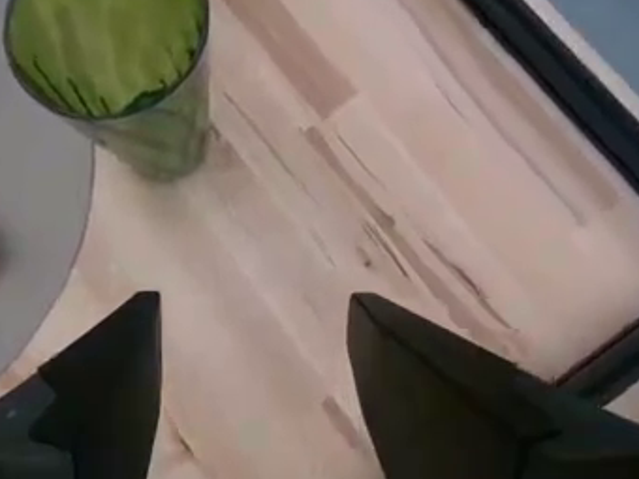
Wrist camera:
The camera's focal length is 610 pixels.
Prompt: What's the distance from my viewpoint to pixel (x=164, y=230) in millimetres? A rough figure will do. Digits only.
Response: 395

Prompt: Work out how far pixel (x=455, y=425) is from the camera's viewpoint. Use millimetres. A rough figure will do. Digits only.
Response: 76

Prompt: I'd like to know the distance between pixel (x=102, y=425) and pixel (x=164, y=230). Use millimetres. A rough figure will do. Digits only.
Response: 344

Prompt: If you measured straight from pixel (x=512, y=207) to pixel (x=455, y=425) with a ruler, what would you get in millimetres? A rough figure will do. Digits only.
Response: 363

